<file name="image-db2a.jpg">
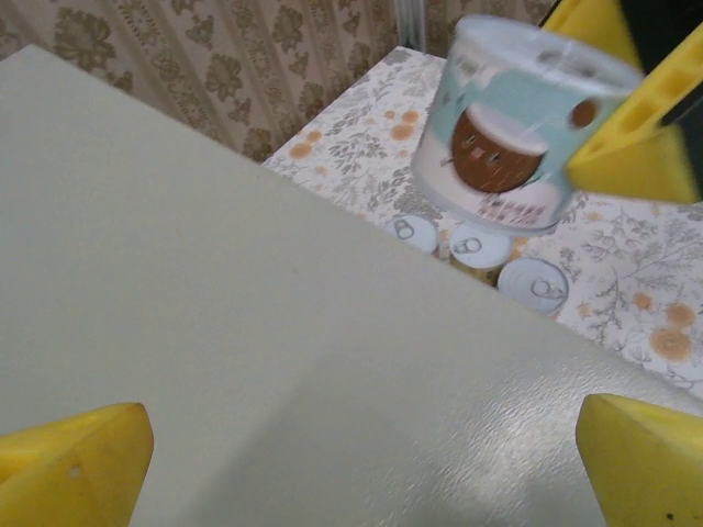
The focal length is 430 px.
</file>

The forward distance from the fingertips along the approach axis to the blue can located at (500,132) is 9.0 centimetres.
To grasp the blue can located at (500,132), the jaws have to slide right.
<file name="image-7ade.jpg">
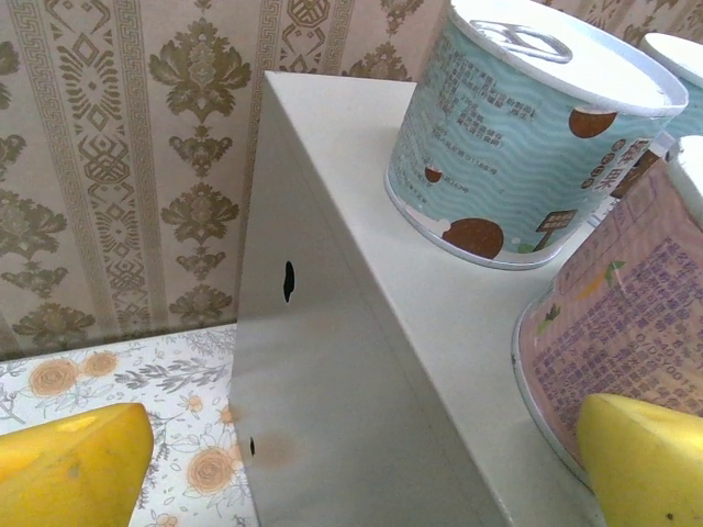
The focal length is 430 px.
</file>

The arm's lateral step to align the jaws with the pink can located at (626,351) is 5.3 centimetres to the right.
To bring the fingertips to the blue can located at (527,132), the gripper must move 4.4 centimetres to the right, 5.4 centimetres up and 4.8 centimetres forward.
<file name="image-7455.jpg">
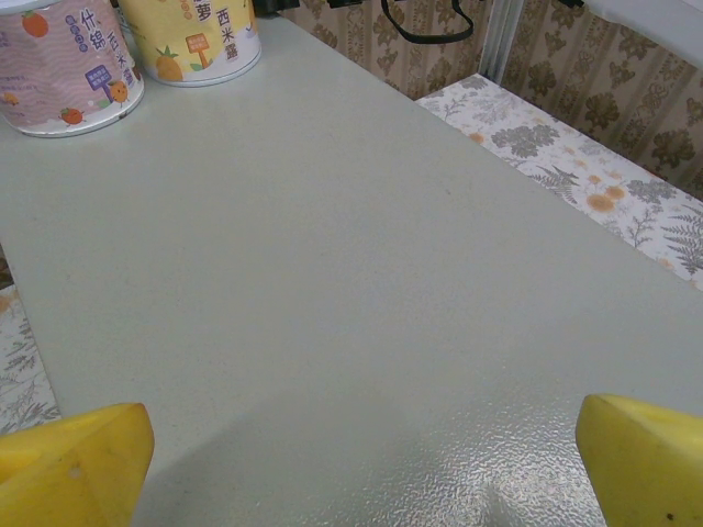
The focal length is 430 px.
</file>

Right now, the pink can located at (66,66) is 21.9 centimetres from the gripper tips.
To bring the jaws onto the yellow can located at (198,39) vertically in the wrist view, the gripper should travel 8.2 centimetres up.
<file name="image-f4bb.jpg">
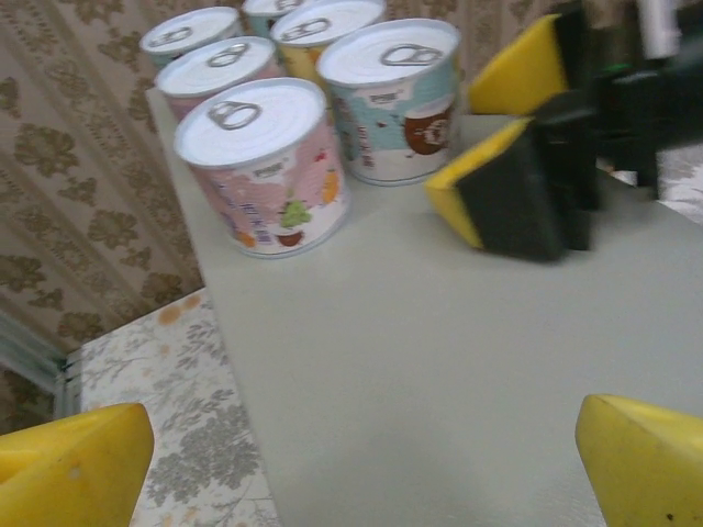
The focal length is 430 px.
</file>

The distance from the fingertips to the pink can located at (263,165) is 12.7 centimetres.
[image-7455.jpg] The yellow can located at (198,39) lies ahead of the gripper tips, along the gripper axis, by 19.4 centimetres.
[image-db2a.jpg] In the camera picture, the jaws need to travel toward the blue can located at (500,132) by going up.
